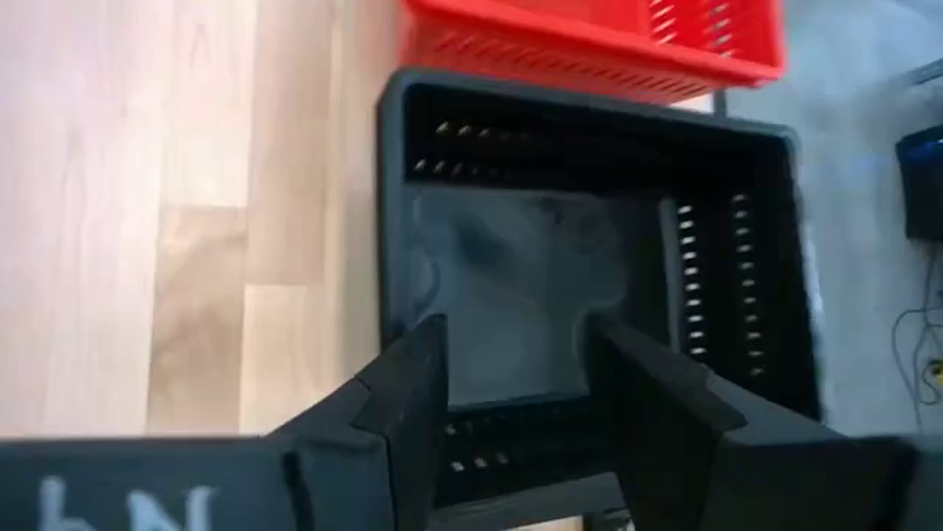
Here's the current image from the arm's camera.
Tell me the sideways distance I'd have to cover to line up with the black basket located at (590, 280). Report lengths in centimetres.
right: 7.1 centimetres
Tool tip moves 40 centimetres along its heading. Still short of the black basket located at (590, 280) afterwards?
no
